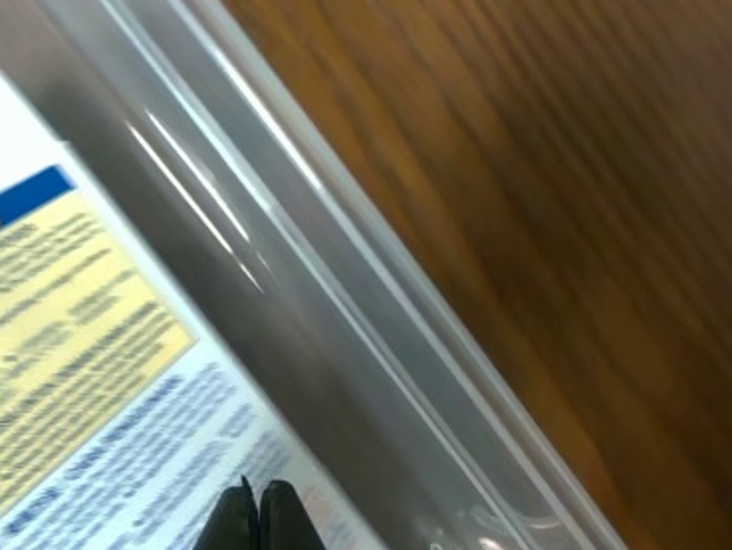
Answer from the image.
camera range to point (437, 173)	19.3 cm
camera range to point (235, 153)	17.6 cm
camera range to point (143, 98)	16.9 cm
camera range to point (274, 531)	7.5 cm
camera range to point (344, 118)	18.5 cm
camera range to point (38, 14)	16.1 cm
